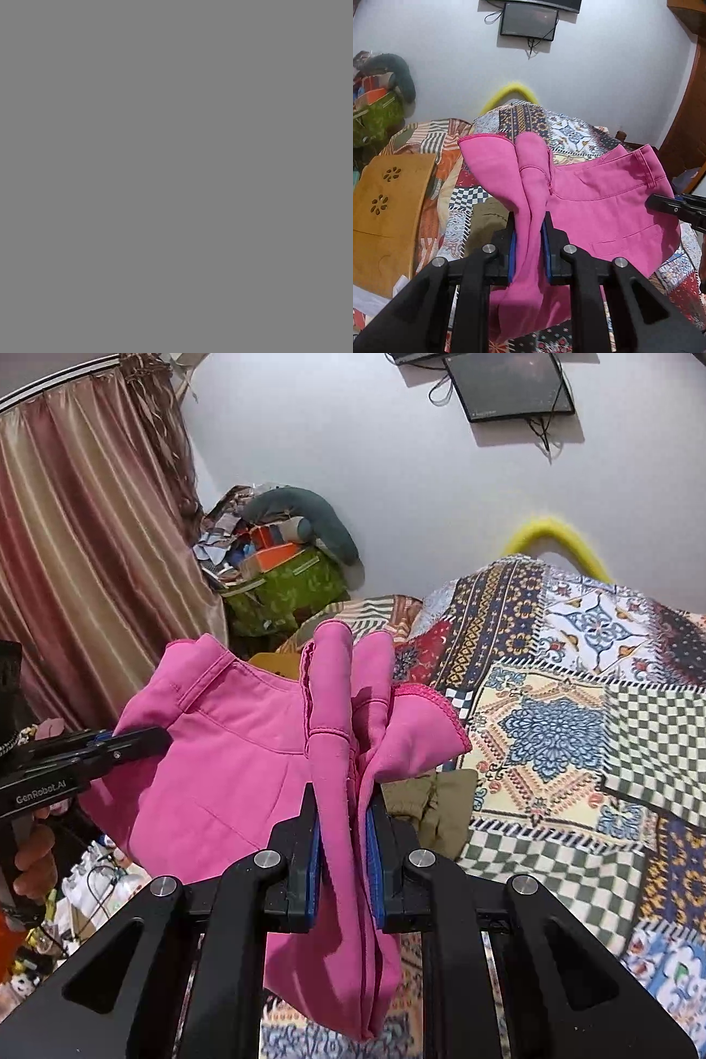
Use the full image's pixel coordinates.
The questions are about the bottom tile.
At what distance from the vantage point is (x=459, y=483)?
105.0 centimetres

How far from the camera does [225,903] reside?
59 mm

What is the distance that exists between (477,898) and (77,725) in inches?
67.06

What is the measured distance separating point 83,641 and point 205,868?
59.34 inches

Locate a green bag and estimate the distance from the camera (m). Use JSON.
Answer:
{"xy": [288, 587], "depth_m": 1.388}

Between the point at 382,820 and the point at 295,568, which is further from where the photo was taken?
the point at 295,568

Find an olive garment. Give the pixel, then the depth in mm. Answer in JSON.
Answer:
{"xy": [430, 799], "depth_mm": 323}

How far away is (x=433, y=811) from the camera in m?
0.32

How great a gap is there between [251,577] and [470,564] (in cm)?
95.7

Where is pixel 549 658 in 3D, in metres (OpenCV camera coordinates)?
(0.277, -0.068, 0.410)

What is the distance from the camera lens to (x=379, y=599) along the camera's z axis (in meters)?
0.95

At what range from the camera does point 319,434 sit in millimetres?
1137

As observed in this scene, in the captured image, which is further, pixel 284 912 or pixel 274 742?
pixel 274 742

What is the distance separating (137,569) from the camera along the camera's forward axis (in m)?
1.28

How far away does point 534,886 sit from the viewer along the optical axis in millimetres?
65

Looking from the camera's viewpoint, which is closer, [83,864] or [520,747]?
[520,747]

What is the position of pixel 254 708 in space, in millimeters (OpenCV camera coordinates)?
(-65, 1, 214)

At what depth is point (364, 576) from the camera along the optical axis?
1611 millimetres

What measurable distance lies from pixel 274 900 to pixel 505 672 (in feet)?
1.45
